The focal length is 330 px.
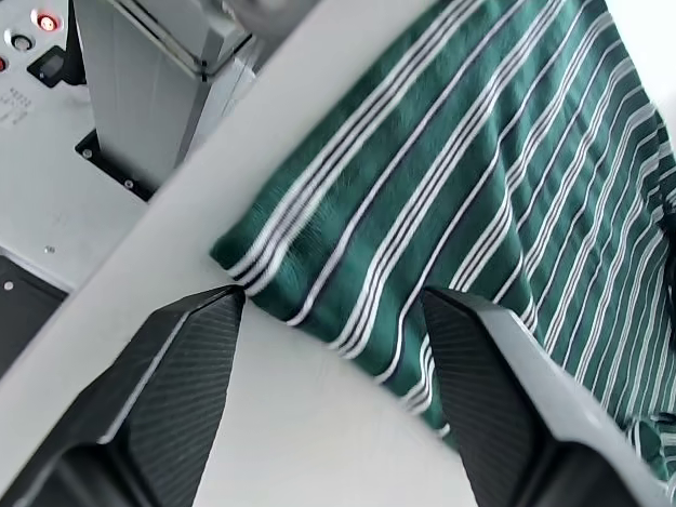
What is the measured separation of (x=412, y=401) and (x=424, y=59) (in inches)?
5.35

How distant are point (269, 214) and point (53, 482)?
7.4cm

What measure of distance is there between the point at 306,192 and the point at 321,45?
0.176ft

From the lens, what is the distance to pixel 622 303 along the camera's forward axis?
233 mm

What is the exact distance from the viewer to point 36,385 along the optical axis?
8.1 centimetres

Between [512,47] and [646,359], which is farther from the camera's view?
[646,359]

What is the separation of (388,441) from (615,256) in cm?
21.3

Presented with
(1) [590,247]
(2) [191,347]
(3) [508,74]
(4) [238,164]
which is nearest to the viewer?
(2) [191,347]

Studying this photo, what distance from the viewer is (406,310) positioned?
121 millimetres

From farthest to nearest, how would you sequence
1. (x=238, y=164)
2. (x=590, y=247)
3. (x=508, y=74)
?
1. (x=590, y=247)
2. (x=508, y=74)
3. (x=238, y=164)

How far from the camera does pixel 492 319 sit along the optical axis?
0.07m

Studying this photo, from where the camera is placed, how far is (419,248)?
0.13 m

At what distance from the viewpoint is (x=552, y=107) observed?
0.601 feet

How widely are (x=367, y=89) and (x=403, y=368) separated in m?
0.10

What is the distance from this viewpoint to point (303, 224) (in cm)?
10.3

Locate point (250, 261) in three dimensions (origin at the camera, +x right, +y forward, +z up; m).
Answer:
(-0.025, 0.095, -0.002)

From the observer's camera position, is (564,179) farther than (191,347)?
Yes

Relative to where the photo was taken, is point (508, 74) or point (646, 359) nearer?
point (508, 74)

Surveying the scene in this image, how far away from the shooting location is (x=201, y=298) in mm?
78

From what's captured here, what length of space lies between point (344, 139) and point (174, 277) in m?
0.07

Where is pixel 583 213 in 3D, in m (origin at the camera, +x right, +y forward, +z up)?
(0.151, 0.205, 0.024)

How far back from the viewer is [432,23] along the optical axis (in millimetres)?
136

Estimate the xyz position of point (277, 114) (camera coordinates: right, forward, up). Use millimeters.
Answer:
(-19, 108, 44)
